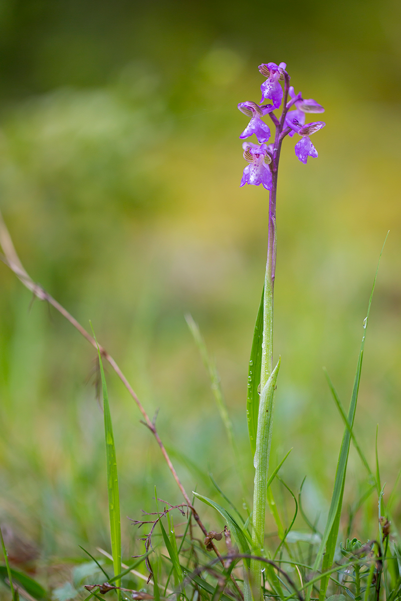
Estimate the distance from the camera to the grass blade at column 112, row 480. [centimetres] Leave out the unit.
17.0
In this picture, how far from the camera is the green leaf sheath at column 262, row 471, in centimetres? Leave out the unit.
16.5
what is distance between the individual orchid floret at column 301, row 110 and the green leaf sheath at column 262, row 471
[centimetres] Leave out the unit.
12.0
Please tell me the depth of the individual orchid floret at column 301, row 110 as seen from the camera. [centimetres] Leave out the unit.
17.9
